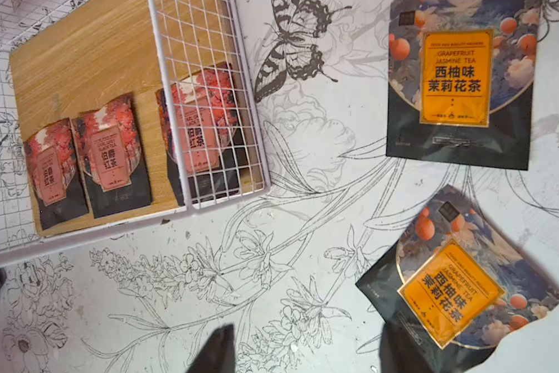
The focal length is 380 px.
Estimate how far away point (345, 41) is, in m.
0.249
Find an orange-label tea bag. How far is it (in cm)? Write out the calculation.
Position in the image: (451, 287)
Edge pixels: (419, 319), (478, 265)
Span in pixels = sqrt((478 - 419)^2 + (319 - 265)^2) = 80 px
Real span: about 4.9 cm
Distance = focal length * real span / span in pixels = 380 * 4.9 / 80 = 23.3 cm
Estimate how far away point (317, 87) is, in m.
0.259
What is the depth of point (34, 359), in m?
0.436
